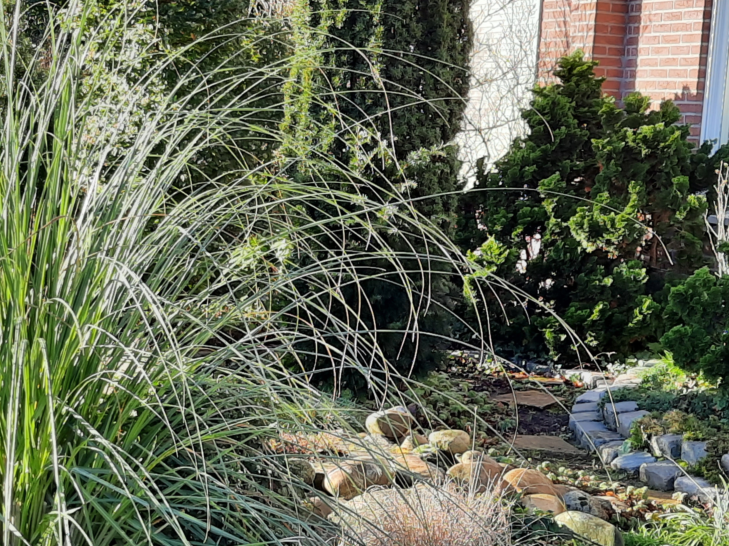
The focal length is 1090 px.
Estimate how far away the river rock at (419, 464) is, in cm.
316.4
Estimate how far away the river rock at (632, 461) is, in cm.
411.3
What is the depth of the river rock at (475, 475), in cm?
316.4
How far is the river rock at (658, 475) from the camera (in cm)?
396.1
